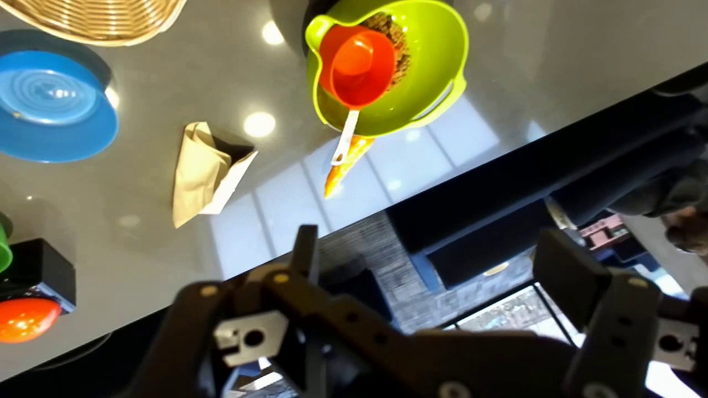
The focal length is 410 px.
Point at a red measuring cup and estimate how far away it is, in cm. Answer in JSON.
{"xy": [362, 66], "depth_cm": 49.1}
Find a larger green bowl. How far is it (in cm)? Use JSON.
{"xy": [437, 72], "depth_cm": 50.9}
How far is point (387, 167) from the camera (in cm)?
74.3
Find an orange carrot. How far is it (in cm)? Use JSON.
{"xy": [336, 179], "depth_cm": 65.9}
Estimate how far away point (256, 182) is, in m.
0.64
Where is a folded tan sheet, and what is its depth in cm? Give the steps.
Location: (196, 177)
Opposite edges: (175, 167), (231, 196)
Apparent span = sqrt((231 - 175)**2 + (196 - 167)**2) = 63 px
Actual span ~ 9.0 cm
Depth = focal length * actual span / apparent span = 410 * 9.0 / 63 = 58.6 cm
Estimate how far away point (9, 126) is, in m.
0.40
